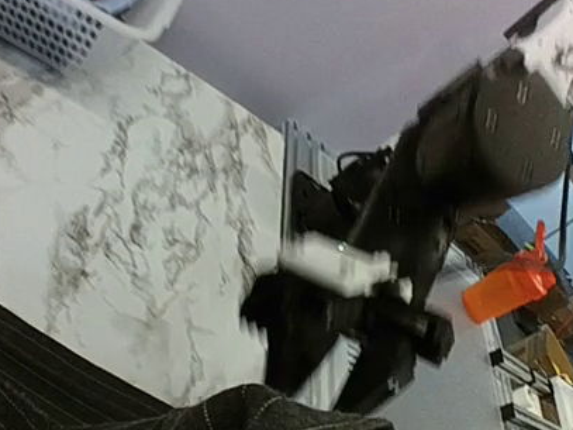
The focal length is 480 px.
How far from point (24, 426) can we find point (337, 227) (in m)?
0.42

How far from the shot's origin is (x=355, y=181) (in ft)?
1.66

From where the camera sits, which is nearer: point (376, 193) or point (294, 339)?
point (294, 339)

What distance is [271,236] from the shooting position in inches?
21.08

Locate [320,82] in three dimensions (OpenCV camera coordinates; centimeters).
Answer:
(5.2, -19.6, 68.8)

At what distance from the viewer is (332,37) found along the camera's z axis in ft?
2.08

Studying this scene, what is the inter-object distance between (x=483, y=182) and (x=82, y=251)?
299mm

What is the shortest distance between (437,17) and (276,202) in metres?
0.34

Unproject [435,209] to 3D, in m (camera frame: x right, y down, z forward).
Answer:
(0.080, -0.003, 0.245)

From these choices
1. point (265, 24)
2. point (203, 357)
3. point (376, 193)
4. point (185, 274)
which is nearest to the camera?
point (376, 193)

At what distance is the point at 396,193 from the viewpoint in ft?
0.88

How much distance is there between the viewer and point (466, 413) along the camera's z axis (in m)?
0.63

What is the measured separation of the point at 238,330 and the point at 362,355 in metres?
0.21

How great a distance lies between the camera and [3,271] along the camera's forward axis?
29.8cm

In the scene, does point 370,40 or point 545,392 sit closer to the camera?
point 370,40

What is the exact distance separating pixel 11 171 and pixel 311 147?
474 millimetres

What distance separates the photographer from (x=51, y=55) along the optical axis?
41.5 centimetres

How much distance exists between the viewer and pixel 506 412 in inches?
27.72

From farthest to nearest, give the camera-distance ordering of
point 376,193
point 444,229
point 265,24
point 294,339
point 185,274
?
1. point 265,24
2. point 185,274
3. point 376,193
4. point 444,229
5. point 294,339

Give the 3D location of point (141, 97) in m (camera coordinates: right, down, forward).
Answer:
(-0.164, -0.134, 0.514)

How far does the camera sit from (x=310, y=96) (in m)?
0.70

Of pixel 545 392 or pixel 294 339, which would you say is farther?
pixel 545 392

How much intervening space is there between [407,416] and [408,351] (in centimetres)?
35.2
